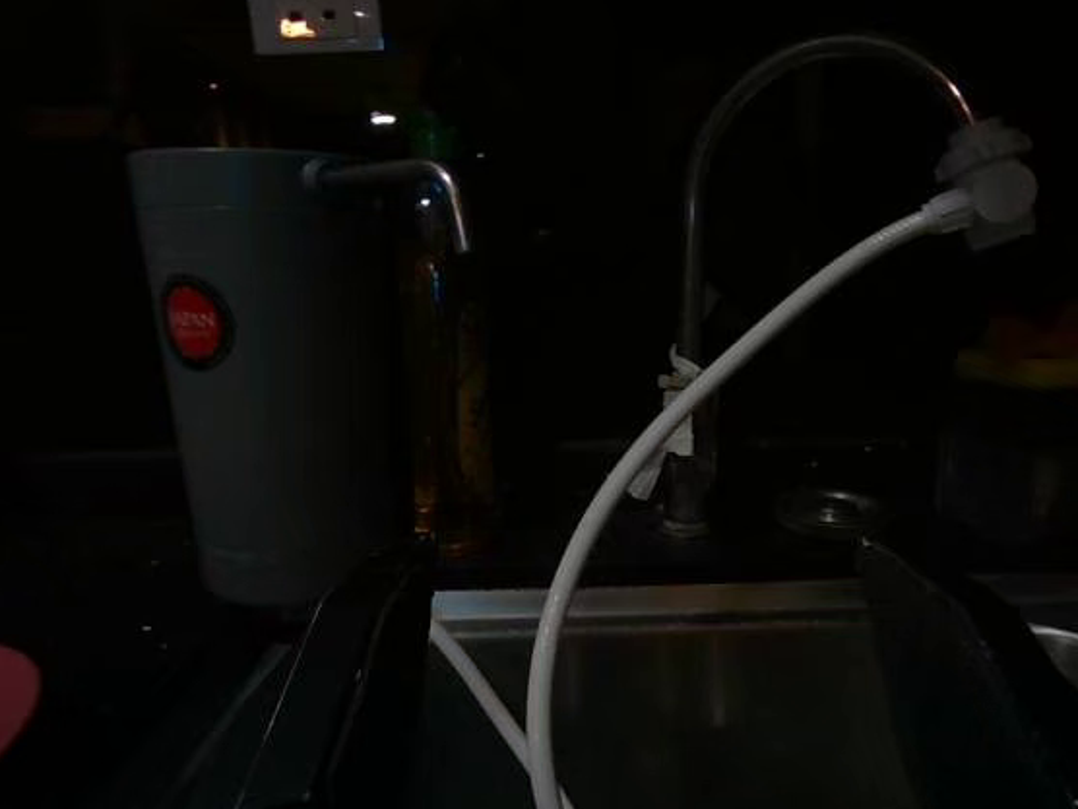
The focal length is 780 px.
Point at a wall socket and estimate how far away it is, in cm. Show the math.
Pixel: (295, 20)
Endpoints: (251, 20), (379, 20)
Size in pixels = 379 - 251 = 128 px
Real size: about 8.0 cm
Distance = focal length * real size / size in pixels = 780 * 8.0 / 128 = 48.8 cm
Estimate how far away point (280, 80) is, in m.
0.509
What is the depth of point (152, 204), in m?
0.389
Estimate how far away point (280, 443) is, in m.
0.412
